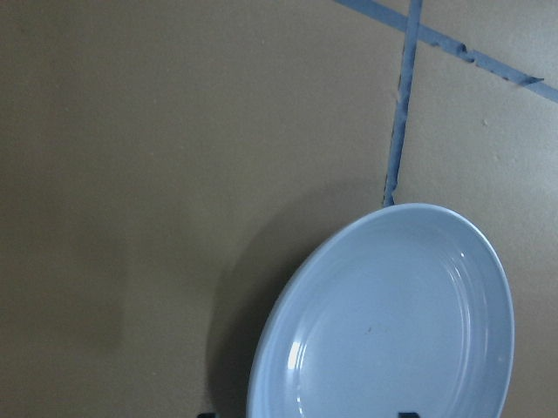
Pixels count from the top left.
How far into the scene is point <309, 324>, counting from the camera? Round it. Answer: Roughly 22 cm.
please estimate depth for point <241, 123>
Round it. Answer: Roughly 20 cm.
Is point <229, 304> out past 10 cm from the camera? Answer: Yes.
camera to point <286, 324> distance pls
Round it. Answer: Roughly 21 cm.
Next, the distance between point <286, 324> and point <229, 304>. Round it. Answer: Roughly 3 cm.
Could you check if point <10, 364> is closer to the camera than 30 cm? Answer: Yes.
